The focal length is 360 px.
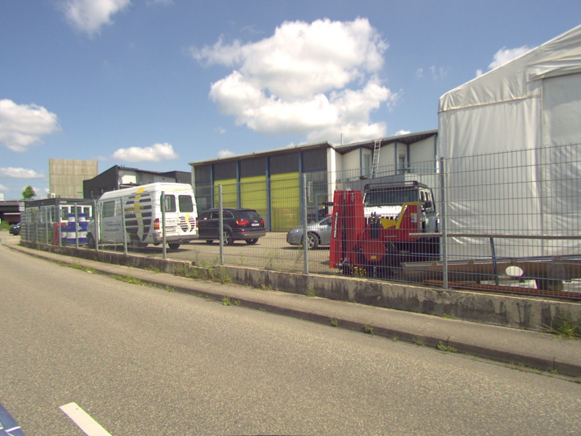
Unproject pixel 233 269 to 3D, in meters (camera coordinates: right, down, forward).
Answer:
(-1.31, 1.12, 8.16)

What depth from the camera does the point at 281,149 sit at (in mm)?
27630

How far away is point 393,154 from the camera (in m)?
24.7

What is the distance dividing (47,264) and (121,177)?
3856 centimetres

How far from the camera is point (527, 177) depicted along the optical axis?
17.7 feet

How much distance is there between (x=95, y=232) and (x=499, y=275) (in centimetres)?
1308

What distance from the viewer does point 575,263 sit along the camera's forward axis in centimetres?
470

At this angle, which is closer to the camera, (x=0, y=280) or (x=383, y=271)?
(x=383, y=271)

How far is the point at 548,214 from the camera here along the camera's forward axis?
17.4 feet

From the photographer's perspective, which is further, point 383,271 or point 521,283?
point 383,271

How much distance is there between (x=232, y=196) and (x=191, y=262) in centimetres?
2262

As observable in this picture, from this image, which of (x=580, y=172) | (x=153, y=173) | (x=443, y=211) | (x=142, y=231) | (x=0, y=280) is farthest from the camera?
(x=153, y=173)

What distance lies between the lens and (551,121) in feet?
17.4

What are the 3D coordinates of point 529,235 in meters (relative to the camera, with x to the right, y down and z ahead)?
(3.06, 0.22, 4.82)

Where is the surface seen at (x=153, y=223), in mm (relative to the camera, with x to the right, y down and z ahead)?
(-4871, 208, 12621)

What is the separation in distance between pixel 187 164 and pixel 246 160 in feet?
20.6

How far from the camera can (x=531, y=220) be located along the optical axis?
5.38m

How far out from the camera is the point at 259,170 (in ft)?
97.5

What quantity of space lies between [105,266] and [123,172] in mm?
42431

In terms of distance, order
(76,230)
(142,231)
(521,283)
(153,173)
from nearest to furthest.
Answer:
(521,283)
(142,231)
(76,230)
(153,173)

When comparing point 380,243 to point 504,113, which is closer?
point 504,113

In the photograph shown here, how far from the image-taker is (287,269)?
816 centimetres

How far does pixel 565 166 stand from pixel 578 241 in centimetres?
103
